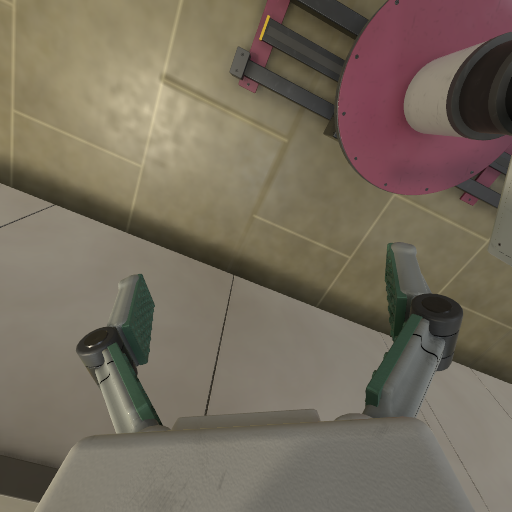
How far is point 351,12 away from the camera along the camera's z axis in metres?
0.74

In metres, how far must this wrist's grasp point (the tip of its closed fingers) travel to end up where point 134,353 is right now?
0.08

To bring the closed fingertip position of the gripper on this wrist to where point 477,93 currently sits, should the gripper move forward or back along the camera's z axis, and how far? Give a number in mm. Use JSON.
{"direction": "forward", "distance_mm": 276}

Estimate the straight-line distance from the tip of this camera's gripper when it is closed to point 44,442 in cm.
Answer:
51.4

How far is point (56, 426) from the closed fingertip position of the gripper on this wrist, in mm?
519

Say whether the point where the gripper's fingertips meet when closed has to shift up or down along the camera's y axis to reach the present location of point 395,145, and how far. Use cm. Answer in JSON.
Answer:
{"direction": "up", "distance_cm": 29.6}

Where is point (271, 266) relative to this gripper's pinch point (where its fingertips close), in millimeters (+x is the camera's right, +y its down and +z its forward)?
(64, 34, 1004)

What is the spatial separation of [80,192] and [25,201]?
0.588 ft

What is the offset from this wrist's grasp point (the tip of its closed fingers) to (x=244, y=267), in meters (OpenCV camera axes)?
(-0.054, 0.038, 1.011)

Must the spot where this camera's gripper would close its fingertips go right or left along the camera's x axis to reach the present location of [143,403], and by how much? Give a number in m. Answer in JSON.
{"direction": "left", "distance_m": 0.038}

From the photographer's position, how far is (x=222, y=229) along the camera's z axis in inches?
42.94

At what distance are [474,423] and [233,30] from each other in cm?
149.7

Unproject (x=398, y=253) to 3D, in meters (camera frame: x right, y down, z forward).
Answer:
(0.070, -0.001, 0.132)

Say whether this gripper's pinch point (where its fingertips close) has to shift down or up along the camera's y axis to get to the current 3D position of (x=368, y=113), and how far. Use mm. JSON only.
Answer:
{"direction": "up", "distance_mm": 362}

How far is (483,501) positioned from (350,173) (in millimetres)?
992

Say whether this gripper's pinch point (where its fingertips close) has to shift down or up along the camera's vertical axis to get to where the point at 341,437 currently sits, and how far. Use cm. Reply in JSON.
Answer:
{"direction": "down", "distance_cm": 2.3}

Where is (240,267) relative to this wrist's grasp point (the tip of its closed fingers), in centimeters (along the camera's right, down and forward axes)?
(-7.1, 3.8, 101.2)

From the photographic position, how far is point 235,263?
1161 millimetres

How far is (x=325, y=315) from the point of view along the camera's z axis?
110.2 centimetres

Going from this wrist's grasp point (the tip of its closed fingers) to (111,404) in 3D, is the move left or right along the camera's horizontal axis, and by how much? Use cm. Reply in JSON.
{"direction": "left", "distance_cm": 5.2}
